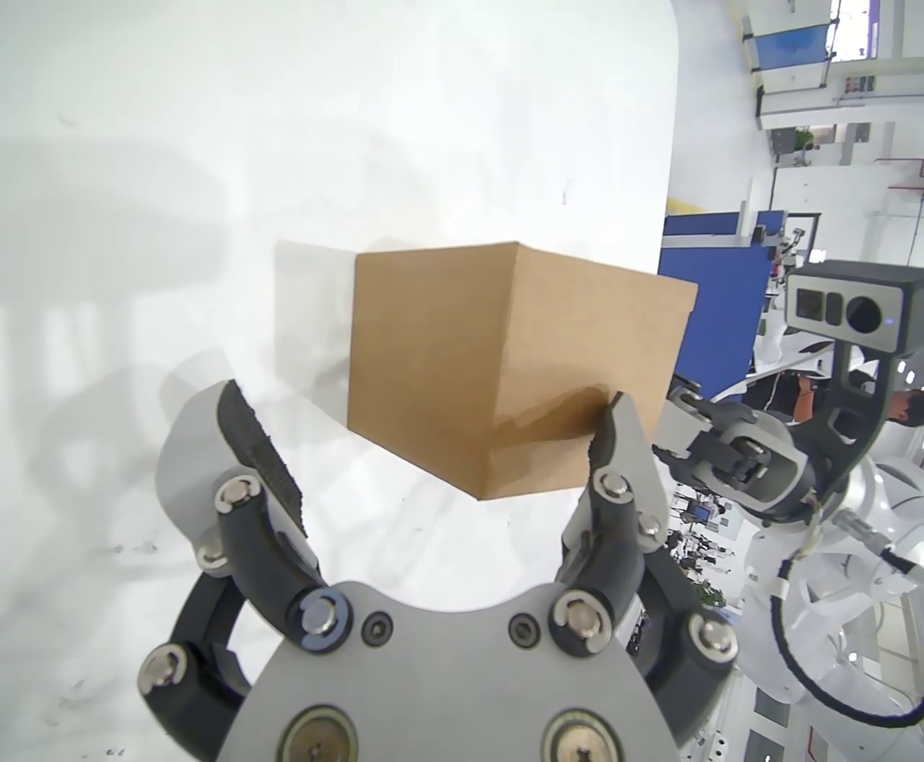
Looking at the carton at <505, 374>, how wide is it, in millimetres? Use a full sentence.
The width across the carton at <505, 374> works out to 78 mm.

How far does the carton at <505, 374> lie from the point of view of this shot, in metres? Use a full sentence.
The distance from the camera to the carton at <505, 374> is 0.10 m.

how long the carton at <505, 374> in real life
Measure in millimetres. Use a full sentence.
Judging from the image, the carton at <505, 374> is about 136 mm long.

